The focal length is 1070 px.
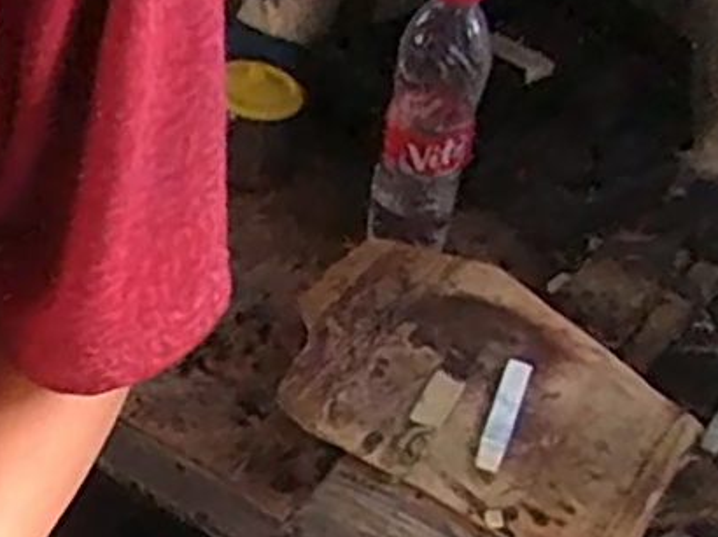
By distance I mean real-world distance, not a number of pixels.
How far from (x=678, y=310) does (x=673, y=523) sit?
0.182 m

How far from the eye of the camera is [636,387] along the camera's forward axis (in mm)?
637

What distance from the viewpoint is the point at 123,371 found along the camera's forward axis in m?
0.344

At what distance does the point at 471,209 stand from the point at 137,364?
0.502 m

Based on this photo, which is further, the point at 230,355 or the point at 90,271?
the point at 230,355

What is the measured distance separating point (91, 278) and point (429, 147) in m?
0.447

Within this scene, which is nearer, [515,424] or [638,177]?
[515,424]

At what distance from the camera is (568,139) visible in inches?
33.08

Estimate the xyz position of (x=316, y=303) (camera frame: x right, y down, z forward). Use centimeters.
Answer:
(-2.8, 2.3, 67.2)

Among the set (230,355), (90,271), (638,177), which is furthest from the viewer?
(638,177)

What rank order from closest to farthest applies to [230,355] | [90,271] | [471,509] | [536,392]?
[90,271] → [471,509] → [536,392] → [230,355]

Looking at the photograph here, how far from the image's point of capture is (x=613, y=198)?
2.650 ft

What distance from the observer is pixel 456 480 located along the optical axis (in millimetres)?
568

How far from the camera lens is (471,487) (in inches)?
22.35

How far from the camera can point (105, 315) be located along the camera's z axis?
1.061 ft

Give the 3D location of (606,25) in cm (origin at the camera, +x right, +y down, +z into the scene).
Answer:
(18.9, -18.6, 87.4)

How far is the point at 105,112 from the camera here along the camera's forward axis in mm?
280

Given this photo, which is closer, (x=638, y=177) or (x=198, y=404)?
(x=198, y=404)

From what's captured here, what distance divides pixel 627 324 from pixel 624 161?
14.9 cm

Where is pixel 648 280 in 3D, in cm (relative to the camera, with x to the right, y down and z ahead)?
(19.2, 1.0, 74.6)

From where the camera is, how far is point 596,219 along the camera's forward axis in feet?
2.632

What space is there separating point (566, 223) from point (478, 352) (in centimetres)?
19.9

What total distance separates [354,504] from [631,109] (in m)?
0.426
